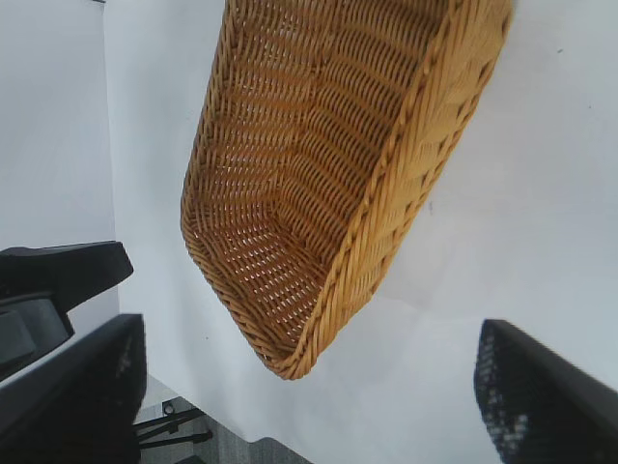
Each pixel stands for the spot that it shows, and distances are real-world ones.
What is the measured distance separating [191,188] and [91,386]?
293 millimetres

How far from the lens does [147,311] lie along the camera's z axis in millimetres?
693

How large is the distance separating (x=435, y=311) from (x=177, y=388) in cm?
42.6

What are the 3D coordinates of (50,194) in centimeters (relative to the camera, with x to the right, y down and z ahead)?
(-38.8, -3.9, 74.2)

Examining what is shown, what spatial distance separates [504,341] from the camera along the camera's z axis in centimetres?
10.6

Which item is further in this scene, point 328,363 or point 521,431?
point 328,363

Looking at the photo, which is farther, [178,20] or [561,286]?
[178,20]

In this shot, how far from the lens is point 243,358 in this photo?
0.51 meters

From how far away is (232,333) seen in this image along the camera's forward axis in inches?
20.75

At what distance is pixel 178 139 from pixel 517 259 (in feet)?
1.40

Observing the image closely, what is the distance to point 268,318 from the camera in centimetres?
34.0

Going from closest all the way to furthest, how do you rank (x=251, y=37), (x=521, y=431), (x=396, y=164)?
(x=521, y=431) → (x=396, y=164) → (x=251, y=37)

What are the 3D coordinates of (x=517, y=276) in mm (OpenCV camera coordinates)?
(117, 32, 285)

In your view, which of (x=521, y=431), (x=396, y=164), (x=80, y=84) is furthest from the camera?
(x=80, y=84)

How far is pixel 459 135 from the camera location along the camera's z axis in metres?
0.30

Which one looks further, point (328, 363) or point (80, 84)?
point (80, 84)

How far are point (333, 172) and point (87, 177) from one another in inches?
20.86

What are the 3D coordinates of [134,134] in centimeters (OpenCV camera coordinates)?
(-24.2, -11.8, 68.0)

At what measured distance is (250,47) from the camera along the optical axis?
1.160ft

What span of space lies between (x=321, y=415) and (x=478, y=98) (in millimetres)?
286

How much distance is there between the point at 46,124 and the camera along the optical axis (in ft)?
2.36

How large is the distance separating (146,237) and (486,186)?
507mm

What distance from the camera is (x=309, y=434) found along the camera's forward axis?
17.24 inches
